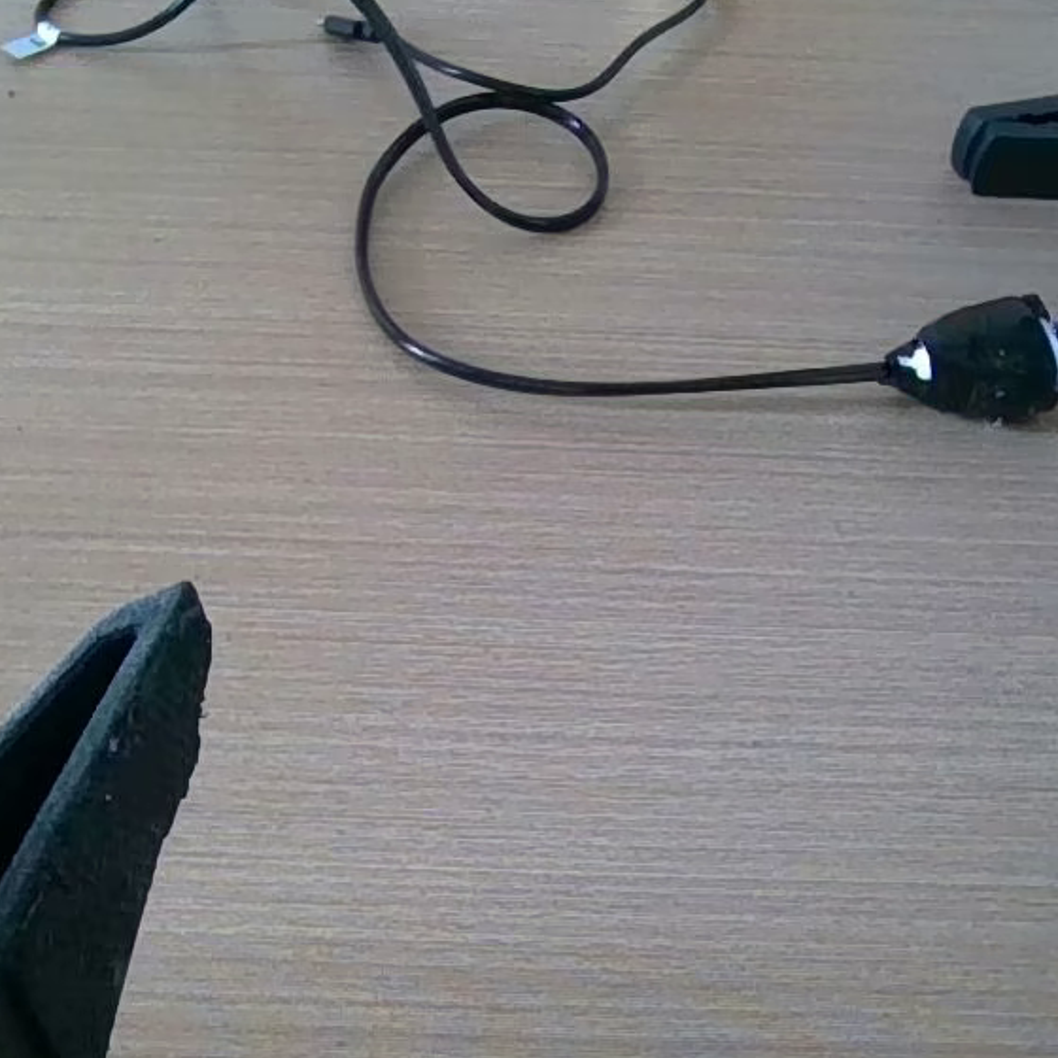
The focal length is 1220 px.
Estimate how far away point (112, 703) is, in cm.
9.6
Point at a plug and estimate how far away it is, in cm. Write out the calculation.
Pixel: (990, 361)
Edge pixels: (965, 309), (1021, 421)
Size in pixels = √((1021 - 965)² + (421 - 309)²) = 125 px
Actual size ≈ 3.6 cm
Distance from the camera = focal length × actual size / size in pixels = 1220 × 3.6 / 125 = 35.1 cm
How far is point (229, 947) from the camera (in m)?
0.27
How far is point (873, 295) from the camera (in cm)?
37.9
